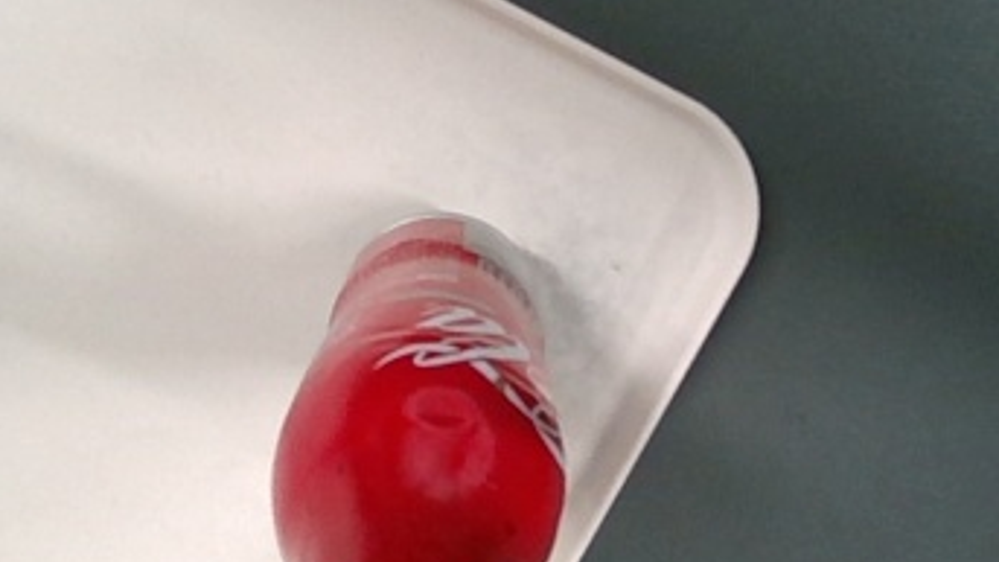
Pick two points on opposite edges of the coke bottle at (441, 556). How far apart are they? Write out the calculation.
True size ≈ 3.9 cm
Edges: (283, 555), (548, 557)
Apparent size = √((548 − 283)² + (557 − 555)²) = 265 px
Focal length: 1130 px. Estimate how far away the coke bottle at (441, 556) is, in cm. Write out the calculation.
Depth = focal length × true size / apparent size = 1130 × 3.9 / 265 = 16.6 cm
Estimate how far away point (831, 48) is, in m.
0.317
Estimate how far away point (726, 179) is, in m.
0.320
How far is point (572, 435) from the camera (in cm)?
33.3
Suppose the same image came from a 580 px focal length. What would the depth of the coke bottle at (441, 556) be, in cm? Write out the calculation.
Depth = focal length × true size / apparent size = 580 × 3.9 / 265 = 8.5 cm
